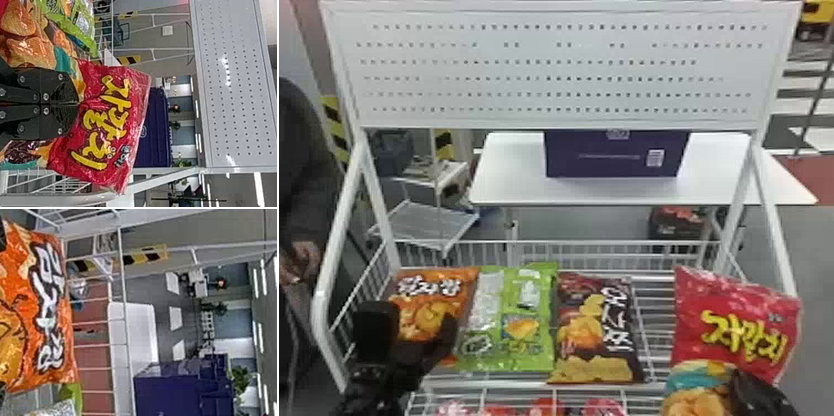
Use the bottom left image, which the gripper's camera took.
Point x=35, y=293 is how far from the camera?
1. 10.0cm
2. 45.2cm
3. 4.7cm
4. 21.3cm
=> 4
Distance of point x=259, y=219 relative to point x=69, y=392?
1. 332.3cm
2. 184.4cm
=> 2
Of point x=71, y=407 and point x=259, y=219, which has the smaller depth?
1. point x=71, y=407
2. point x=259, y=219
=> 1
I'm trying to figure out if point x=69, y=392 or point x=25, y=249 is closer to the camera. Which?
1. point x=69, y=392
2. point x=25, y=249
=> 2
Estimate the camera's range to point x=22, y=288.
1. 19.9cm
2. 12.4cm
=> 1
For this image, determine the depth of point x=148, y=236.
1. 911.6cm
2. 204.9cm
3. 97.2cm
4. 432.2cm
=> 2
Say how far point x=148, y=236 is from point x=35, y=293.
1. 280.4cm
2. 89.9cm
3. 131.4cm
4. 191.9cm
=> 4
